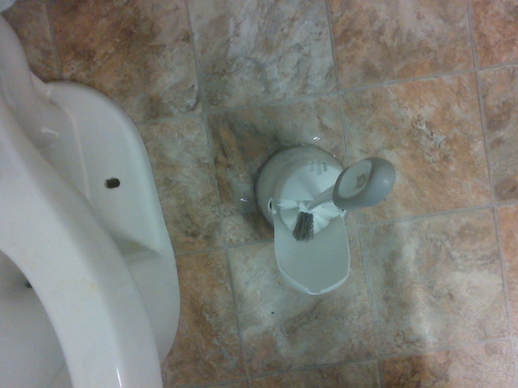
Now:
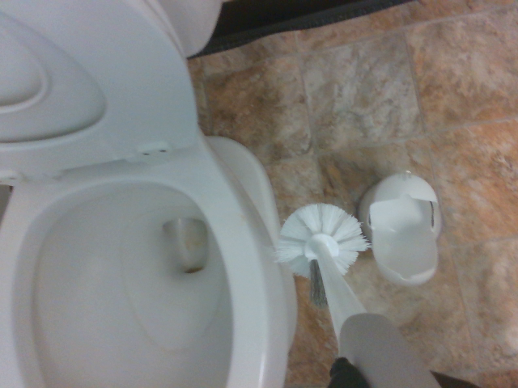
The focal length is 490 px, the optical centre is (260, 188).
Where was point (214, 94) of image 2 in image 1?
[62, 20]
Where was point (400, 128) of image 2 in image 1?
[309, 84]
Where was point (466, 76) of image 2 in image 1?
[391, 20]
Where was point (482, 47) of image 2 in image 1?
out of view
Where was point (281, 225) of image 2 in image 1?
[160, 202]
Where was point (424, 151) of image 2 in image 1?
[336, 113]
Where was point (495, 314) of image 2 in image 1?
[400, 298]
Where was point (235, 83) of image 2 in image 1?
[93, 5]
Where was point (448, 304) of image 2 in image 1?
[353, 289]
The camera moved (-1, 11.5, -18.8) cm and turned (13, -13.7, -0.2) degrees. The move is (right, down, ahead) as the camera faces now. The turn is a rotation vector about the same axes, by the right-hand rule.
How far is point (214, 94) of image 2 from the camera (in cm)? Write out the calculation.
In image 1: (62, 20)
Lens distortion: small
With the camera's turn undone = (62, 20) rotated by (-13, 13.7, 0.2) degrees = (195, 144)
Disparity in y = 144 - 94 = 50 px
Pixels from centre = 144 - 188 = -44 px
Depth = (focal length * move down - pixels from centre * move ahead) / disparity = (490 * 11.5 - (-44) * (-18.8)) / 50 = (5635 - 827.2) / 50 = 4807.8 / 50 = 96.2 cm
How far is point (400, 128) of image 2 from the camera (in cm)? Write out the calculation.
In image 1: (309, 84)
Lens distortion: small
With the camera's turn undone = (309, 84) rotated by (-13, 13.7, 0.2) degrees = (431, 195)
Disparity in y = 195 - 128 = 67 px
Pixels from centre = 195 - 188 = 7 px
Depth = (focal length * move down - pixels from centre * move ahead) / disparity = (490 * 11.5 - 7 * (-18.8)) / 67 = (5635 - (-131.6)) / 67 = 5766.6 / 67 = 86.1 cm
